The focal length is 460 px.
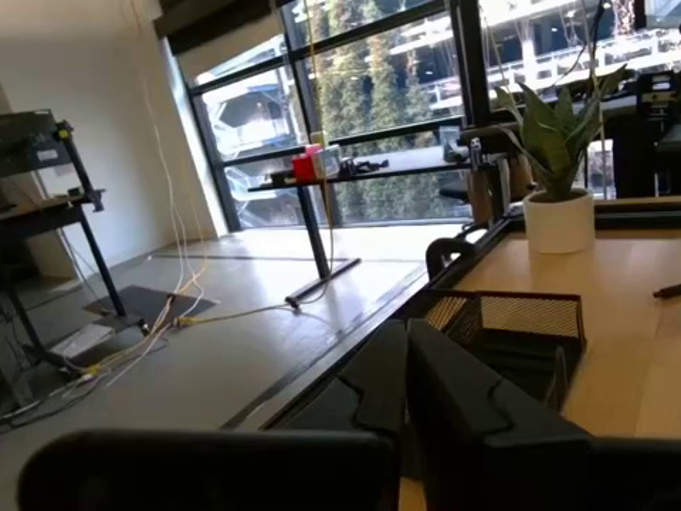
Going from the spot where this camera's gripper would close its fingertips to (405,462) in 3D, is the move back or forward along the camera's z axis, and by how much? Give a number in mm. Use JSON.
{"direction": "forward", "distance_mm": 220}

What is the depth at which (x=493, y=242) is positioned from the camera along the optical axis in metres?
0.72

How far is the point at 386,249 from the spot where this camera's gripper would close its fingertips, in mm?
3447

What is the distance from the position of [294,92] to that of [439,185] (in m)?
1.51

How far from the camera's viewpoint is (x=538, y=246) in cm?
66.1

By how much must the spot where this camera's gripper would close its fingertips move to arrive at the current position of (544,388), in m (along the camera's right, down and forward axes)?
(0.133, 0.077, 0.218)

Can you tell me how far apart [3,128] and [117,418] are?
1.64 meters

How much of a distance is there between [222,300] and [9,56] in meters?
2.45

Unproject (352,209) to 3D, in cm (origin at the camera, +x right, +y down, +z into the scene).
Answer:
(11.0, -40.2, 404.5)

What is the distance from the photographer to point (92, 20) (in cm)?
396.5

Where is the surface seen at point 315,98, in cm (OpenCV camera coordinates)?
(-20.3, -130.2, 384.6)

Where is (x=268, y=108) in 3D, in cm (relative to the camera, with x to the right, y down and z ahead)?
(-64.1, -132.0, 418.1)

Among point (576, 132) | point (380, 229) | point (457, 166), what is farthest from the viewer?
point (380, 229)

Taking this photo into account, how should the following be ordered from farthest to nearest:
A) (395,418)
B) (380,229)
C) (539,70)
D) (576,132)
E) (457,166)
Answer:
(380,229) → (539,70) → (457,166) → (576,132) → (395,418)

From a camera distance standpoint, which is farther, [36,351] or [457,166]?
[36,351]

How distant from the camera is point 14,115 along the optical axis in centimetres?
252.4

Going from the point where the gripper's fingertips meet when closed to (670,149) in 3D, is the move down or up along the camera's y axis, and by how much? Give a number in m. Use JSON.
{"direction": "up", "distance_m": 0.226}

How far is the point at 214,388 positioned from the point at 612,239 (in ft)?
6.36

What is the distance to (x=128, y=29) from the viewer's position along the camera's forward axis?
419.2 cm

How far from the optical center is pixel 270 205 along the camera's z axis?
4552mm

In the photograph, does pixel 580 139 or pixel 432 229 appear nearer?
pixel 580 139

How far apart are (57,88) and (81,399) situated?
2715 millimetres

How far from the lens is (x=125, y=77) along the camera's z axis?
4.22 metres

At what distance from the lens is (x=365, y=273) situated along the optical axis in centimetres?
318.3

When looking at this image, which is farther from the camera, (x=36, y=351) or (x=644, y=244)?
(x=36, y=351)

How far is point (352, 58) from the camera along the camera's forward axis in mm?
3558

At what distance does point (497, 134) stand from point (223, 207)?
13.458ft
